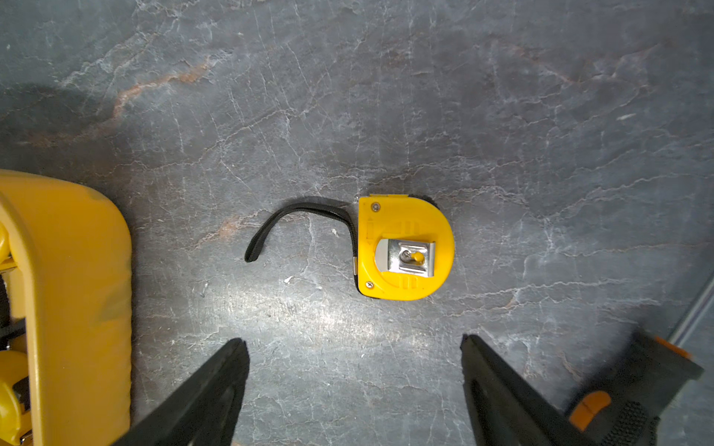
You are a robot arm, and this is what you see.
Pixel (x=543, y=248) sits 154 millimeters from the camera.
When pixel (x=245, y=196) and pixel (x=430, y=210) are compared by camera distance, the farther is pixel (x=245, y=196).
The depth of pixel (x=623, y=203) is 144 millimeters.
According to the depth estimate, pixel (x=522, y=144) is 148 millimeters from the camera.
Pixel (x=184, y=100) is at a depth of 174 millimeters.
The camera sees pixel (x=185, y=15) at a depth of 166 millimeters.
